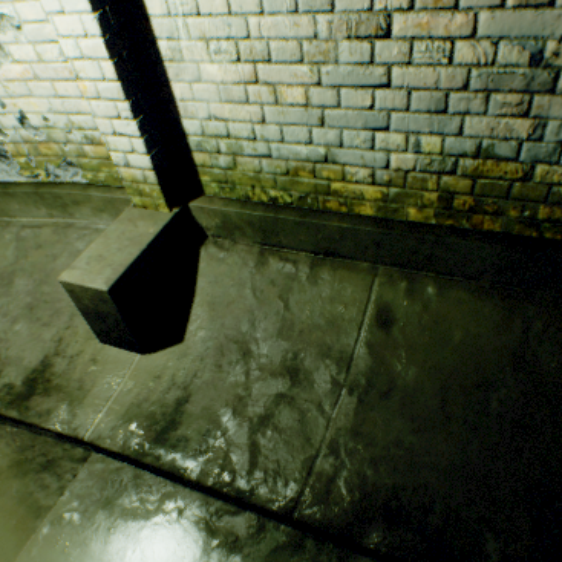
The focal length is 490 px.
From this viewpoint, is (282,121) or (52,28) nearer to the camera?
(282,121)

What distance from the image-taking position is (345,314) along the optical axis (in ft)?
8.72

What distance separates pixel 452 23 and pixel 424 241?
91cm

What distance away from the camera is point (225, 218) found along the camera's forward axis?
3.00 meters

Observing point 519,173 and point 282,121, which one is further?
point 282,121

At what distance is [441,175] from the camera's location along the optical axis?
93.4 inches

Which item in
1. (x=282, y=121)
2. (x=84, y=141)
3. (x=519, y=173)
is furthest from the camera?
(x=84, y=141)

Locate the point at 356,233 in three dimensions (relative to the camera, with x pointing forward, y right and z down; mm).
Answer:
(2662, 399, -225)

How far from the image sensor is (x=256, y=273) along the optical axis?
2.92m

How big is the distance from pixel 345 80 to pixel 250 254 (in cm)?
109

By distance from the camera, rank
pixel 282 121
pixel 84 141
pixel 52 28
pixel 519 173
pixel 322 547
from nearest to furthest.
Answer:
1. pixel 322 547
2. pixel 519 173
3. pixel 282 121
4. pixel 52 28
5. pixel 84 141

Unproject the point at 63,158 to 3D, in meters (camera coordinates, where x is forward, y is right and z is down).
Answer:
(3.36, -1.40, -0.75)

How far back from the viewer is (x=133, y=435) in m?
2.54

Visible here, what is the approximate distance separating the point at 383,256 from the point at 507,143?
0.79 m

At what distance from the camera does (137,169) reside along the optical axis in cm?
288

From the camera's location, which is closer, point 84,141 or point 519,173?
point 519,173

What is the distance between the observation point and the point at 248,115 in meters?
2.61

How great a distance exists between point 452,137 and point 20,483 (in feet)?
9.18

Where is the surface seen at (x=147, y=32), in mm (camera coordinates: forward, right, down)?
(2555, -626, -1133)

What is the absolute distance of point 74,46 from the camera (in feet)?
8.23

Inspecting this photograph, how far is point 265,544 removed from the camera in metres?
2.12

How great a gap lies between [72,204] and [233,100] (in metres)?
1.51

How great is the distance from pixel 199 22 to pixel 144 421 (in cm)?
194
